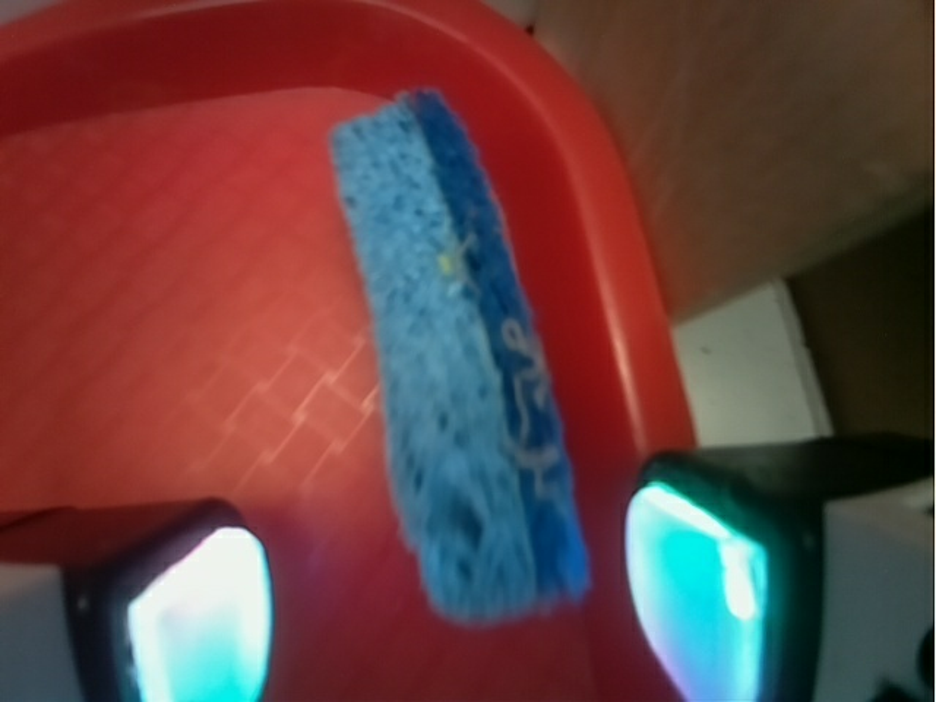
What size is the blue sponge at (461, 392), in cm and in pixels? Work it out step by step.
Real size ≈ 6.7 cm
Edge pixels: (396, 102), (512, 617)
Size in pixels = sqrt((512 - 396)^2 + (617 - 102)^2) = 528 px
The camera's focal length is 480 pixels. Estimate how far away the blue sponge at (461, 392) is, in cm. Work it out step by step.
Distance from the camera = focal length * real size / size in pixels = 480 * 6.7 / 528 = 6.1 cm
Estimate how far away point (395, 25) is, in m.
0.086
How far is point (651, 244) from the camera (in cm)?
7.6
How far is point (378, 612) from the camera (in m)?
0.077
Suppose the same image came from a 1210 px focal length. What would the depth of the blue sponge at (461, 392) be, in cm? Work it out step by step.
Distance from the camera = focal length * real size / size in pixels = 1210 * 6.7 / 528 = 15.4 cm
